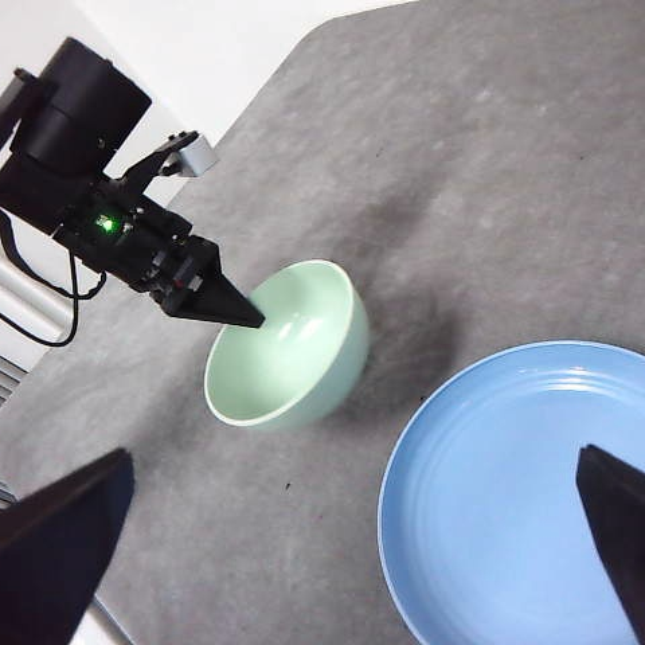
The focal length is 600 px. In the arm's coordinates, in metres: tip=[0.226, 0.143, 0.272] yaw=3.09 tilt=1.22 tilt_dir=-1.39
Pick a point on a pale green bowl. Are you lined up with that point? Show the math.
Pale green bowl: pixel (280, 375)
Where the gripper would land if lowered vertically: below the picture
Gap right in the picture ~ -0.195 m
Gap up in the picture ~ 0.247 m
Picture right, in the arm's axes = (cos(yaw), sin(yaw)) = (cos(3.09), sin(3.09)) = (-0.999, 0.052)
Picture up, in the arm's axes = (-sin(yaw), cos(yaw)) = (-0.052, -0.999)
Move = gap right * picture right + gap up * picture up = -0.195 * (-0.999, 0.052) + 0.247 * (-0.052, -0.999) = (0.182, -0.257) m
Goal = tip + move = (0.226, 0.143) + (0.182, -0.257) = (0.408, -0.114) m
Length of the move = sqrt(0.182**2 + (-0.257)**2) = 0.315 m
Lined up (within 0.02 m)? 0.315 >= 0.02, so no
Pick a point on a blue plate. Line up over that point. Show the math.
Blue plate: pixel (488, 554)
Where the gripper would land if lowered vertically: below the picture
Gap right in the picture ~ -0.055 m
Gap up in the picture ~ 0.083 m
Picture right, in the arm's axes = (cos(yaw), sin(yaw)) = (cos(3.09), sin(3.09)) = (-0.999, 0.052)
Picture up, in the arm's axes = (-sin(yaw), cos(yaw)) = (-0.052, -0.999)
Move = gap right * picture right + gap up * picture up = -0.055 * (-0.999, 0.052) + 0.083 * (-0.052, -0.999) = (0.051, -0.086) m
Goal = tip + move = (0.226, 0.143) + (0.051, -0.086) = (0.277, 0.057) m
Length of the move = sqrt(0.051**2 + (-0.086)**2) = 0.100 m
Already lined up (within 0.02 m)? 0.100 >= 0.02, so no
